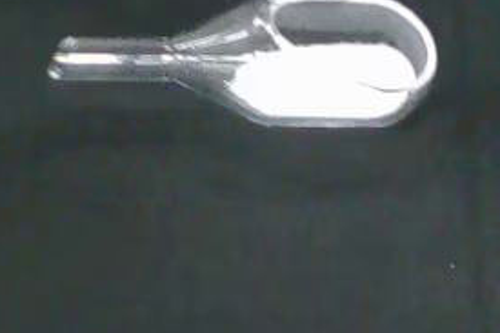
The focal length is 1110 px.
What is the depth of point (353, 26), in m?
0.32
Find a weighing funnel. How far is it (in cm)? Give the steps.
Location: (282, 60)
Edges: (51, 59), (437, 59)
Apparent size = 437 − 51 = 386 px
Actual size ≈ 11.3 cm
Distance = focal length × actual size ÷ apparent size = 1110 × 11.3 ÷ 386 = 32.5 cm
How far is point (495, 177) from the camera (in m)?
0.29
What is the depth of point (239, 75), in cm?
31.7
